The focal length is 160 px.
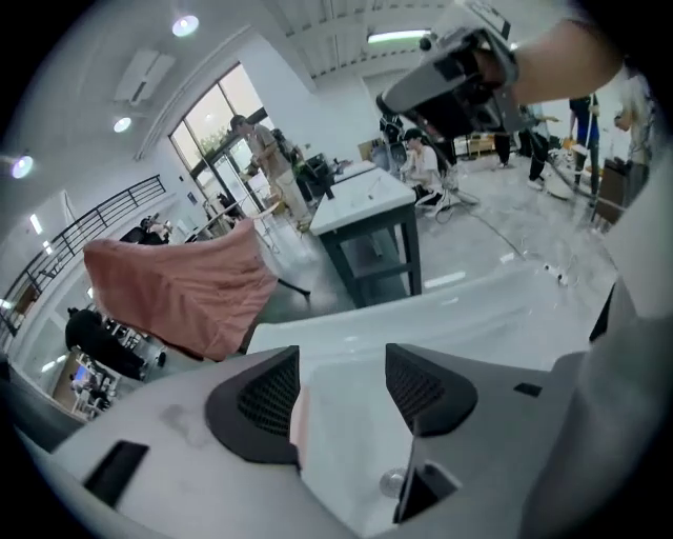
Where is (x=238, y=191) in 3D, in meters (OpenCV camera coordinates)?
(-3.306, -2.520, 4.359)

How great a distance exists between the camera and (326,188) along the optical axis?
81.5 centimetres

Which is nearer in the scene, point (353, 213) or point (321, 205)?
point (353, 213)

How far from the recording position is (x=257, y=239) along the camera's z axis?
78.1cm

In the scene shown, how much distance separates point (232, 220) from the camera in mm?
4564

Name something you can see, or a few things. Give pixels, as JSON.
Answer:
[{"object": "drain", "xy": [394, 482]}]

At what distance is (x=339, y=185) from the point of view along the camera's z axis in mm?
1057

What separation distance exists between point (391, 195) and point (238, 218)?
5706mm

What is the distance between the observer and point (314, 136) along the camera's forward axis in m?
3.258

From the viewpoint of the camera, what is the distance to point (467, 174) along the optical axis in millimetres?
2312

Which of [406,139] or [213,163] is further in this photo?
[213,163]

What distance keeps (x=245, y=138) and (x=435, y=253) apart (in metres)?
5.387

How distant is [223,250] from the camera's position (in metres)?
0.528

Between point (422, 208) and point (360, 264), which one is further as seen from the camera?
point (422, 208)

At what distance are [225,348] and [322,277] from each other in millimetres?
956

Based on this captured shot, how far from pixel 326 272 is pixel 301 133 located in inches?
153.89

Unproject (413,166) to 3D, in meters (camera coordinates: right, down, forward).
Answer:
(0.824, -1.138, 1.510)

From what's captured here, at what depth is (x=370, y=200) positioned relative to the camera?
0.612 metres
